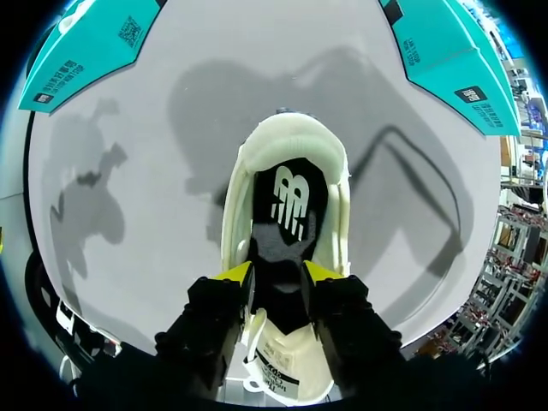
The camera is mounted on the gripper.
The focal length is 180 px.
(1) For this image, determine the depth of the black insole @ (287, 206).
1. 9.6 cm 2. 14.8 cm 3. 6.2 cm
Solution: 2
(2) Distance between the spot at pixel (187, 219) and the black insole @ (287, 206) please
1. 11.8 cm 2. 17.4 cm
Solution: 1
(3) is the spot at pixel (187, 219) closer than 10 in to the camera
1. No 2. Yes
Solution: 2
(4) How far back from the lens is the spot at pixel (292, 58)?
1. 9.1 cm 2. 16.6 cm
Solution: 2
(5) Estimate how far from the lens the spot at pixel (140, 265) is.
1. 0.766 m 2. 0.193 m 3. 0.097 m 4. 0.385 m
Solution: 2
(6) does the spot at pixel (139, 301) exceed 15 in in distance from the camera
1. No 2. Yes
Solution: 1
